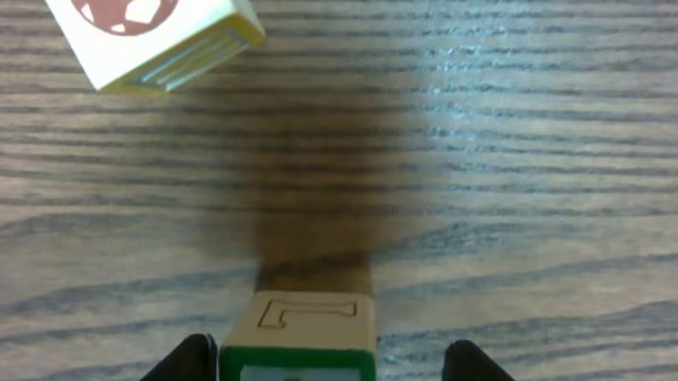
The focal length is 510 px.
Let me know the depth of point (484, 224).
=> 12.0 cm.
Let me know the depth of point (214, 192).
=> 12.2 cm.
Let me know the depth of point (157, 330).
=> 12.7 cm.
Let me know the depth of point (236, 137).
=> 12.0 cm.
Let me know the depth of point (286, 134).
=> 11.9 cm.
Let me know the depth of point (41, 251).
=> 12.6 cm.
